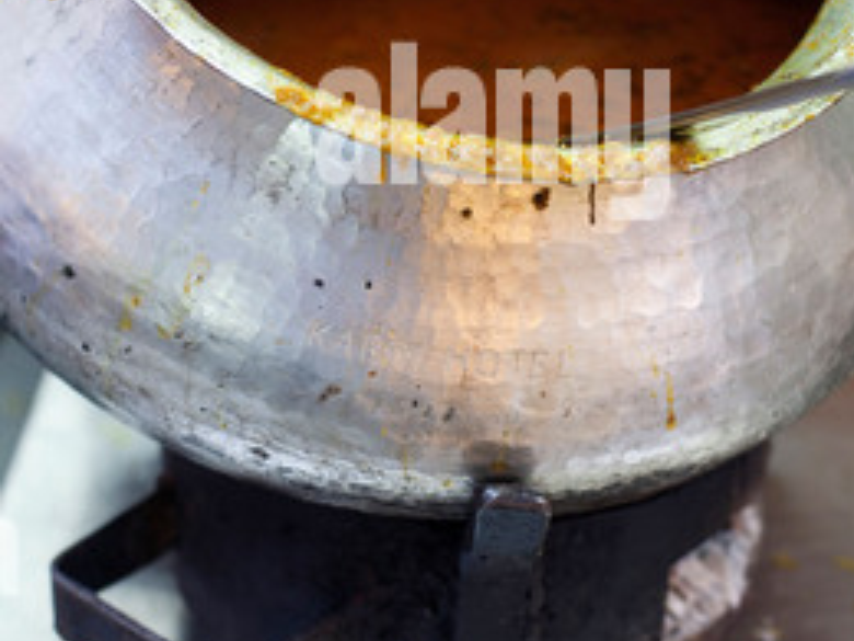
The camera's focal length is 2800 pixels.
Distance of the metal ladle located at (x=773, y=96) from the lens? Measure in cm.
94.1 centimetres or so.

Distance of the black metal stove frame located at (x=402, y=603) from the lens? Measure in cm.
108.4 centimetres or so.

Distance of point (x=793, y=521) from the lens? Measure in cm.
133.0 centimetres or so.

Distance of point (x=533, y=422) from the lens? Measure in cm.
96.4 centimetres or so.

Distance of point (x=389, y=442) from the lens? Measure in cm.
96.4 centimetres or so.

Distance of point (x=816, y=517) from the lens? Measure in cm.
133.4 centimetres or so.

